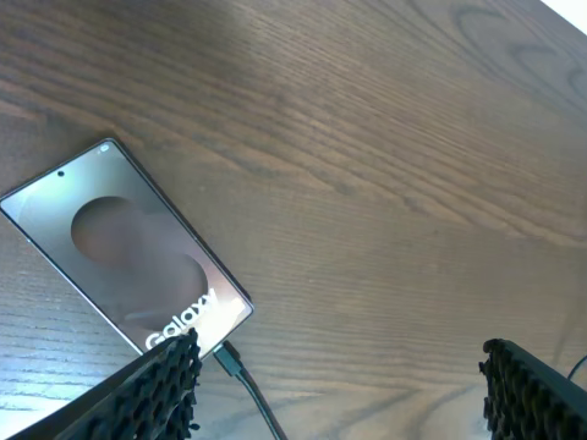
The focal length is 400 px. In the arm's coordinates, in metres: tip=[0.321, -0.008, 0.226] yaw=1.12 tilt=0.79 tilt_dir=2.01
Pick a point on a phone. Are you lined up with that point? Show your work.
Phone: at (92, 212)
Spot straight below the gripper: (180, 299)
Gap right in the picture ~ -0.059 m
Gap up in the picture ~ 0.058 m
Picture right, in the arm's axes = (cos(yaw), sin(yaw)) = (cos(1.12), sin(1.12)) = (0.436, 0.900)
Picture up, in the arm's axes = (-sin(yaw), cos(yaw)) = (-0.900, 0.436)
Move = gap right * picture right + gap up * picture up = -0.059 * (0.436, 0.900) + 0.058 * (-0.900, 0.436) = (-0.078, -0.028) m
Goal = tip + move = (0.321, -0.008) + (-0.078, -0.028) = (0.243, -0.036) m
Distance to move = sqrt((-0.078)**2 + (-0.028)**2) = 0.083 m
Lined up (within 0.02 m)? 0.083 >= 0.02, so no
